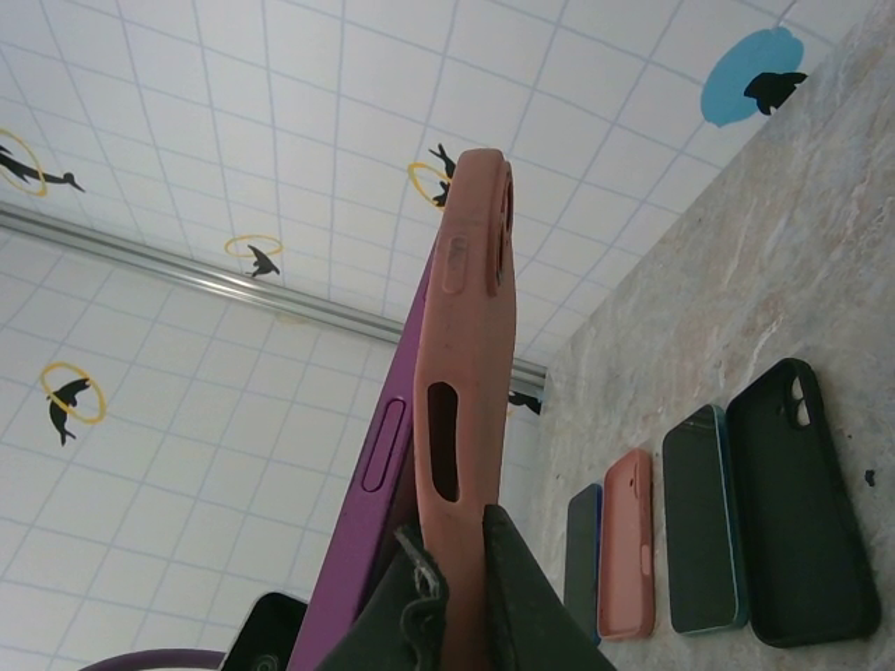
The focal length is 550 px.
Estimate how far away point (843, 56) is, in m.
0.378
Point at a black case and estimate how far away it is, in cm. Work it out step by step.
Location: (808, 576)
Edges: (778, 364), (819, 642)
Apparent size = sqrt((819 - 778)^2 + (642 - 364)^2) = 281 px
Actual size ≈ 14.9 cm
Depth = focal length * actual size / apparent size = 550 * 14.9 / 281 = 29.2 cm
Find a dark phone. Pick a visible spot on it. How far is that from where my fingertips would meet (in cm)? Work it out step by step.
Where the fingertips would meet: at (464, 536), depth ≈ 9.5 cm
Dark phone: at (706, 590), depth ≈ 33.9 cm
Ahead = object depth - fingertip depth = 33.9 - 9.5 = 24.4 cm
Right of the fingertips ≈ 15.7 cm
Down from the fingertips ≈ 12.5 cm
Straight-line distance = sqrt(ahead^2 + right^2 + down^2) = sqrt(24.4^2 + 15.7^2 + 12.5^2) = 31.6 cm
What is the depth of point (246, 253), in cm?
82.5
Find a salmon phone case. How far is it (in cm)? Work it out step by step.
Location: (625, 604)
Edges: (625, 455), (625, 638)
Apparent size = 638 - 455 = 183 px
Actual size ≈ 14.9 cm
Depth = focal length * actual size / apparent size = 550 * 14.9 / 183 = 44.8 cm
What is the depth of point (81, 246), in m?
0.846
